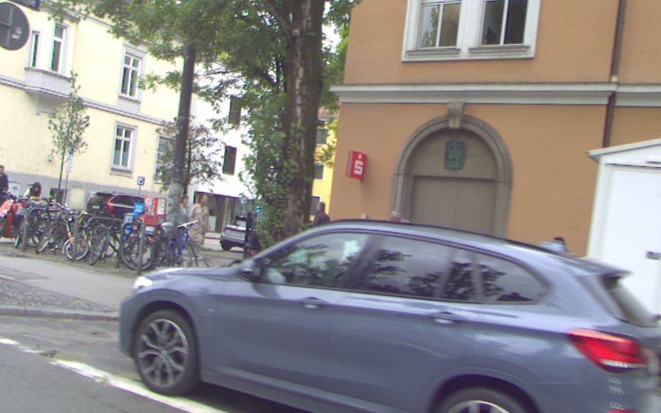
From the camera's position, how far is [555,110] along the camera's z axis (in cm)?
1491

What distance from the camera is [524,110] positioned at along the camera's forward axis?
15257mm

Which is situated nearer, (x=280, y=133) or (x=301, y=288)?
(x=301, y=288)

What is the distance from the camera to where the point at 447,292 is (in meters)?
4.35

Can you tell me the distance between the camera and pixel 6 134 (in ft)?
94.5

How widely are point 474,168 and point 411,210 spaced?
193cm

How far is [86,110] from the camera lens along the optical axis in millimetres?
32324

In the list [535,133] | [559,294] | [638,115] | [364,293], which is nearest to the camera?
[559,294]

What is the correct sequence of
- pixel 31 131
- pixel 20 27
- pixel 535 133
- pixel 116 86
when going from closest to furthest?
pixel 20 27, pixel 535 133, pixel 31 131, pixel 116 86

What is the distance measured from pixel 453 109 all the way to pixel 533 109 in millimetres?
1860

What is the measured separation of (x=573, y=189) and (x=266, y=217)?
7.36 metres

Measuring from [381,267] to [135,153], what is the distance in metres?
32.6

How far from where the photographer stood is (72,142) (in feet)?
89.2

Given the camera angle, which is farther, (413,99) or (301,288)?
(413,99)

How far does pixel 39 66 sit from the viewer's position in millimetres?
29457

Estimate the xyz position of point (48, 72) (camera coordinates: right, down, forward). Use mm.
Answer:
(-12891, -5869, 29688)

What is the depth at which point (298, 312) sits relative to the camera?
4.63 meters

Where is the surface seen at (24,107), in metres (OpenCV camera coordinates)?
(-13.89, -4.32, 29.45)

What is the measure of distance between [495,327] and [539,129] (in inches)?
473

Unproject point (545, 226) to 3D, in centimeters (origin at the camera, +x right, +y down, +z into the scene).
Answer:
(490, 44, 1483)

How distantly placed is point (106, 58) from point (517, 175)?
81.3ft

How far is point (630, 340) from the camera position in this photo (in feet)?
12.1
